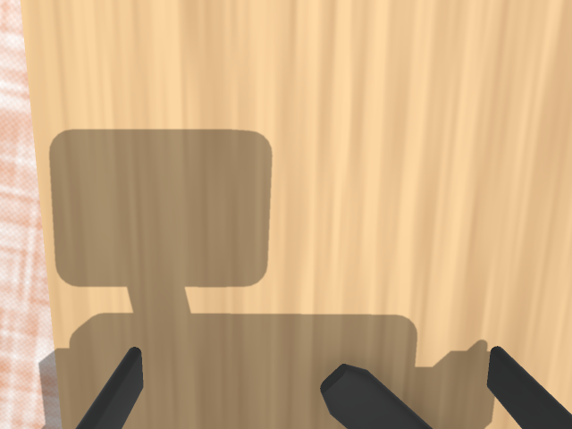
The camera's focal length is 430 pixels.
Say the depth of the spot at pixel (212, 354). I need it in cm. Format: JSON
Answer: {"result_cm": 12}
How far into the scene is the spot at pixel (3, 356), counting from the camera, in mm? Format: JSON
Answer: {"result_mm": 120}
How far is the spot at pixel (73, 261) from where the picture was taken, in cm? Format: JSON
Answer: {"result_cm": 11}
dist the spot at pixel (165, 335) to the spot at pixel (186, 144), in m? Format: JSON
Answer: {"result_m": 0.05}
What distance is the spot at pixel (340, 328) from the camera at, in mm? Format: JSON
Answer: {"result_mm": 117}
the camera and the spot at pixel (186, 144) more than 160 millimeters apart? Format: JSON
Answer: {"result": false}
